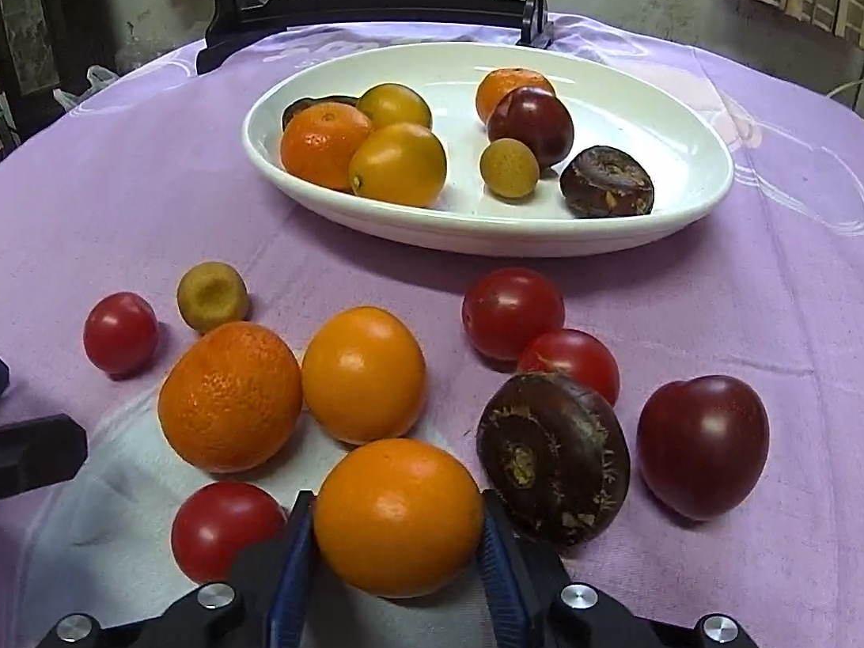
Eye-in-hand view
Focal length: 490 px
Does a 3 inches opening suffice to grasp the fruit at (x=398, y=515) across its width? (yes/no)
yes

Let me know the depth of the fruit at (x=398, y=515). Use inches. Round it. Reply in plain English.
4 inches or so.

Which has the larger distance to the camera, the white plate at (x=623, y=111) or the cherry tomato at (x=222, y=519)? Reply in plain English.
That's the white plate.

